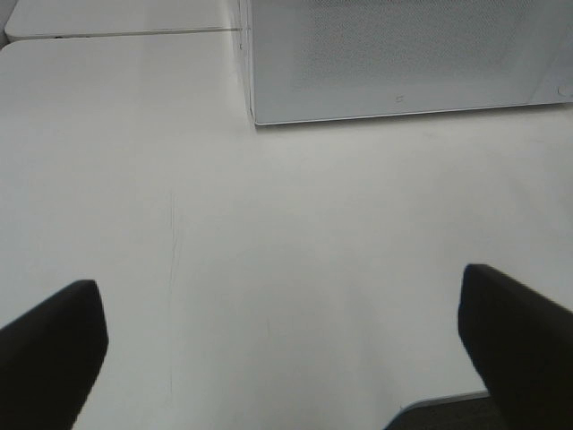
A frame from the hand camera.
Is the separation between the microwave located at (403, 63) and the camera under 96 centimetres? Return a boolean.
True
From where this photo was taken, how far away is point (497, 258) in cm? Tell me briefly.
Roughly 44 centimetres from the viewpoint.
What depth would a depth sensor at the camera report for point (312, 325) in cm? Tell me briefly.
39 centimetres.
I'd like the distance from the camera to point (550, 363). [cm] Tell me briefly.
9 centimetres or so.
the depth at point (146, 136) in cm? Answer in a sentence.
It's 54 centimetres away.
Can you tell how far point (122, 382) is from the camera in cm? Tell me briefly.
Roughly 35 centimetres from the viewpoint.
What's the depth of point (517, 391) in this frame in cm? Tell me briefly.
Approximately 10 centimetres.
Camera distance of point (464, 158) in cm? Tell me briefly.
53 centimetres.
